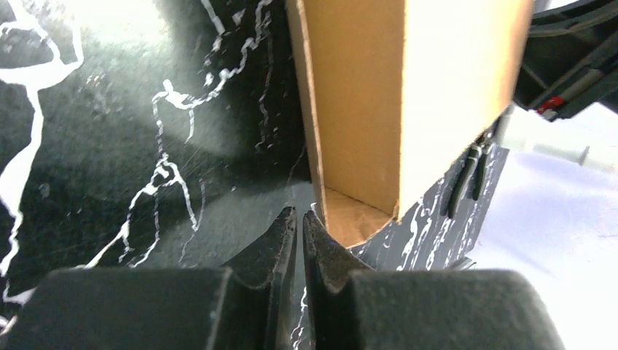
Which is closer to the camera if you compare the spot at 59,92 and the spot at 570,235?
the spot at 59,92
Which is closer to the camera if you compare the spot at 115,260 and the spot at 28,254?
the spot at 28,254
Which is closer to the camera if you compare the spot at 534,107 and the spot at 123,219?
the spot at 123,219
